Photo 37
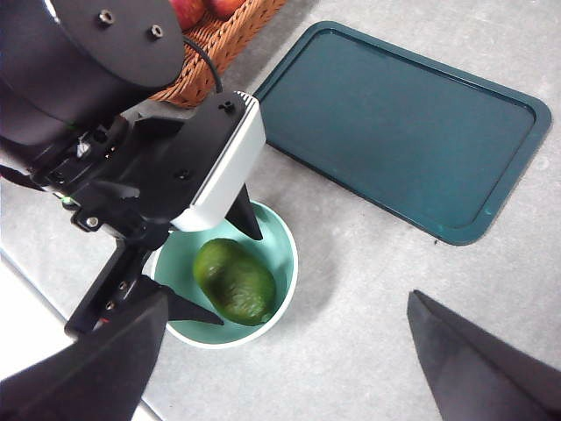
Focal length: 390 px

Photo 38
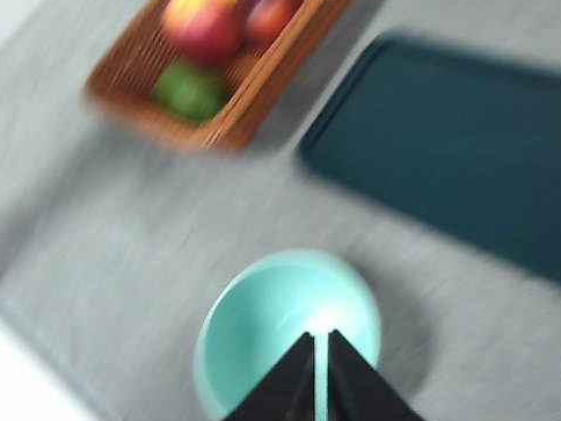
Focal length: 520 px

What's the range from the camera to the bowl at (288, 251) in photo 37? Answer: Roughly 33.0 cm.
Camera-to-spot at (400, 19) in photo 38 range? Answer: Roughly 49.3 cm.
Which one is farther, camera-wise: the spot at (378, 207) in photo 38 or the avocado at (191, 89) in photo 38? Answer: The avocado at (191, 89) in photo 38.
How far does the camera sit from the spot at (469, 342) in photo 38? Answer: Roughly 33.4 cm.
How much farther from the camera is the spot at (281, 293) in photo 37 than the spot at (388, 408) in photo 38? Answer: 25.2 cm.
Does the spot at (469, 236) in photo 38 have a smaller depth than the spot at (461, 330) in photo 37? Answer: No.
